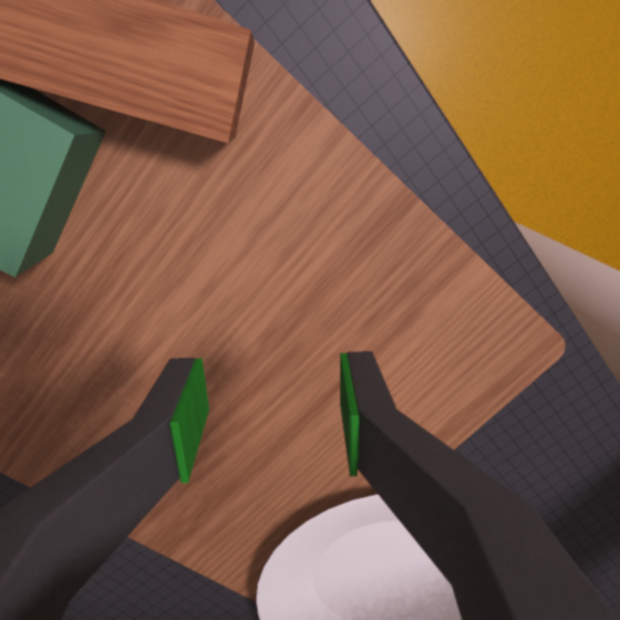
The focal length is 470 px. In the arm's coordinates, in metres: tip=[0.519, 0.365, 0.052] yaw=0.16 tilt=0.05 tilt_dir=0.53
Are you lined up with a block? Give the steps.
Block: pixel (39, 172)
Spot straight below the gripper: (274, 270)
Error right in the picture ≈ -0.092 m
Error up in the picture ≈ 0.059 m
Picture right, in the arm's axes = (cos(yaw), sin(yaw)) = (cos(0.16), sin(0.16)) = (0.987, 0.159)
Picture up, in the arm's axes = (-sin(yaw), cos(yaw)) = (-0.159, 0.987)
Move = error right · picture right + error up · picture up = -0.092 · (0.987, 0.159) + 0.059 · (-0.159, 0.987) = (-0.100, 0.044) m
Target = tip + move = (0.519, 0.365) + (-0.100, 0.044) = (0.419, 0.409) m
Length of the move = √((-0.100)² + 0.044²) = 0.109 m
Lined up (within 0.02 m)? 0.109 ≥ 0.02, so no
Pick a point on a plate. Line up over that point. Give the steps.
Plate: pixel (353, 570)
Spot straight below the gripper: (274, 270)
Error right in the picture ≈ 0.045 m
Error up in the picture ≈ -0.230 m
Picture right, in the arm's axes = (cos(yaw), sin(yaw)) = (cos(0.16), sin(0.16)) = (0.987, 0.159)
Picture up, in the arm's axes = (-sin(yaw), cos(yaw)) = (-0.159, 0.987)
Move = error right · picture right + error up · picture up = 0.045 · (0.987, 0.159) + (-0.230) · (-0.159, 0.987) = (0.081, -0.220) m
Target = tip + move = (0.519, 0.365) + (0.081, -0.220) = (0.600, 0.145) m
Length of the move = √(0.081² + (-0.220)²) = 0.234 m
Lined up before the move (within 0.02 m)? 0.234 ≥ 0.02, so no
